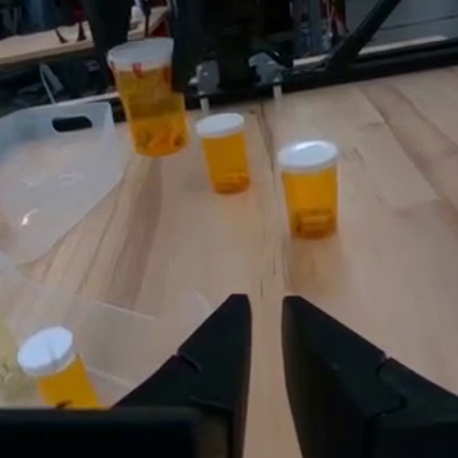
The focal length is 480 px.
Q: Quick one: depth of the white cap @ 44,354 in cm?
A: Maybe 22.0 cm.
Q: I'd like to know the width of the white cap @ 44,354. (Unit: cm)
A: Approximately 2.6 cm.
